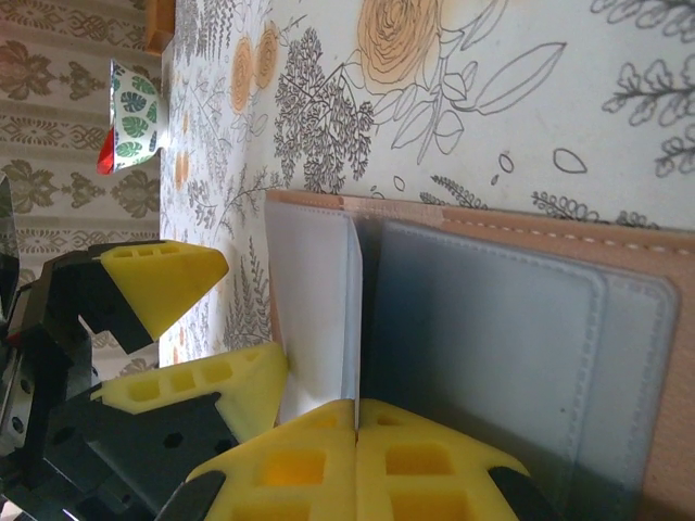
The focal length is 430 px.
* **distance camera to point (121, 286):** 22.4 centimetres
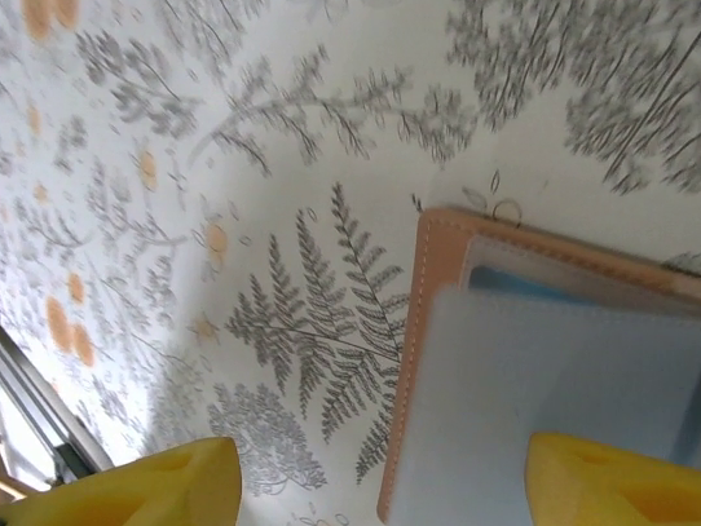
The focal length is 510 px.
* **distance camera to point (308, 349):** 18.0 centimetres
